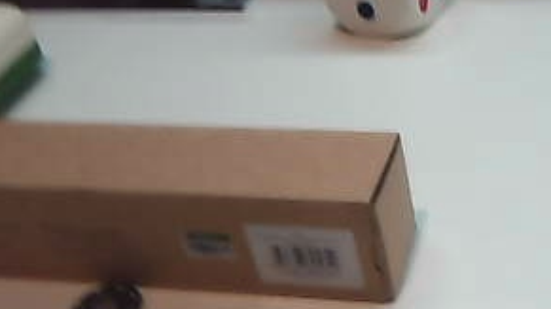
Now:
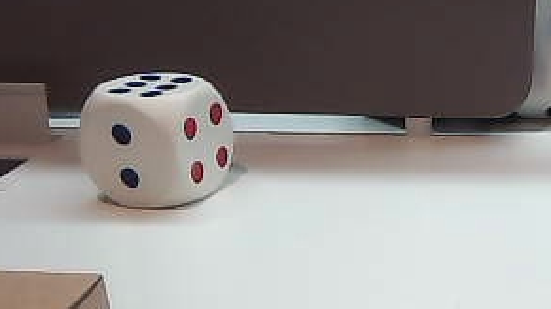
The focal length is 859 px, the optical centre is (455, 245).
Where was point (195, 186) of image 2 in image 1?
[422, 15]
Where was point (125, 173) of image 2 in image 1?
[362, 6]
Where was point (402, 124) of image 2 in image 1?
out of view
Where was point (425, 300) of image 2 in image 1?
out of view
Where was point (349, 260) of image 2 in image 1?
out of view
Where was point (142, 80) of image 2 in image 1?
out of view
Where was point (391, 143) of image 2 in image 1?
out of view
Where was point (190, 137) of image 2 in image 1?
out of view
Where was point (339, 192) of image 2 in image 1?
out of view
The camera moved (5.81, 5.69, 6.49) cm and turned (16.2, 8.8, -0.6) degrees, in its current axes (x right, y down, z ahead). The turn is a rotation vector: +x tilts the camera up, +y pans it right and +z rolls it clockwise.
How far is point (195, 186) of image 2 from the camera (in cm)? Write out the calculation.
In image 1: (422, 15)
Lens distortion: small
With the camera's turn undone = (422, 15) rotated by (-16.2, -8.8, 0.6) degrees = (292, 261)
Parallax in x = 292 - 195 = 97 px
Pixels from centre = 292 - 455 = -163 px
Depth = (focal length · move right - pixels from centre · move ahead) / parallax = (859 · 5.81 - (-163) · 6.49) / 97 = (4990.79 - (-1057.87)) / 97 = 6048.66 / 97 = 62.4 cm
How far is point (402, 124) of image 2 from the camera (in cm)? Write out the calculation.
In image 1: out of view, so can't triangulate
Depth ≈ 81.3 cm
